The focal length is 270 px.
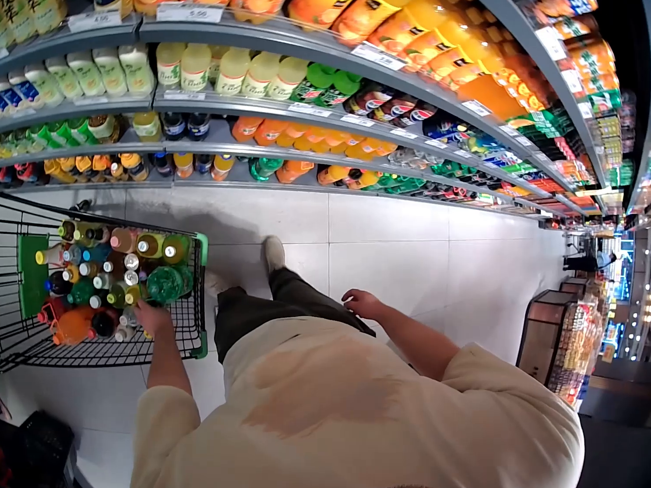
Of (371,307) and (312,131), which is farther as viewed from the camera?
(312,131)

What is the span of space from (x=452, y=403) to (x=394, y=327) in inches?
14.86

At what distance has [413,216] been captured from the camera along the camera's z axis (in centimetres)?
192.3

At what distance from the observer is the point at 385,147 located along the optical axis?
3.130ft

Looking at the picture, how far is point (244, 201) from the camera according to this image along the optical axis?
1375 mm

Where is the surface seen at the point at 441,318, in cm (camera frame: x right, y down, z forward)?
(98.4, 63.2, 207.8)

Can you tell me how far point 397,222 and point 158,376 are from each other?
1.726 meters

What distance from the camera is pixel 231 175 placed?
1.265 m

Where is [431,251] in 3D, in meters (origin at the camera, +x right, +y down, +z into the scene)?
(0.842, 0.062, 2.033)

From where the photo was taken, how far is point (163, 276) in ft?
2.034

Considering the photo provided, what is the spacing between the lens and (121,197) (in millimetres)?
1051

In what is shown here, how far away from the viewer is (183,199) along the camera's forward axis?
4.086ft

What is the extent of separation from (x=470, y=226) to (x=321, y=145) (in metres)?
1.860

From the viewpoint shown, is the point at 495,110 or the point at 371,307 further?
the point at 495,110

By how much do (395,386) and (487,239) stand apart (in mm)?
2629

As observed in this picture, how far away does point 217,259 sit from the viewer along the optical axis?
1377 mm

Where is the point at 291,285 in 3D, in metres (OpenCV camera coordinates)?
(-0.136, 0.164, 1.060)

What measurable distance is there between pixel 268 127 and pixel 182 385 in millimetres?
771

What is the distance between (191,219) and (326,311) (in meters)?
0.965

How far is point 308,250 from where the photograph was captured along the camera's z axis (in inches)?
70.96
